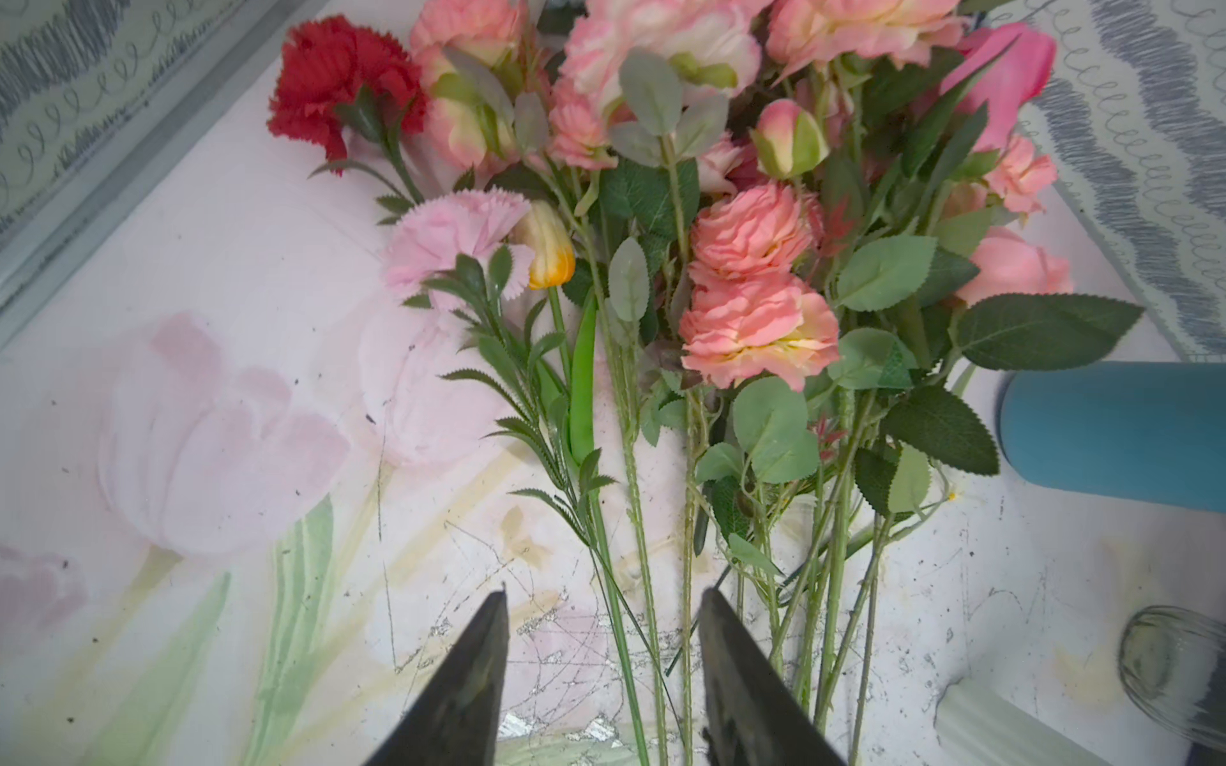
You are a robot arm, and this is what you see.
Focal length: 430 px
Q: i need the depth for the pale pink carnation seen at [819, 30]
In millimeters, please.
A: 168
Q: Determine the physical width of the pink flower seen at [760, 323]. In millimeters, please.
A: 42
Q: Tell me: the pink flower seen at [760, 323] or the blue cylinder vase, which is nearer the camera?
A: pink flower
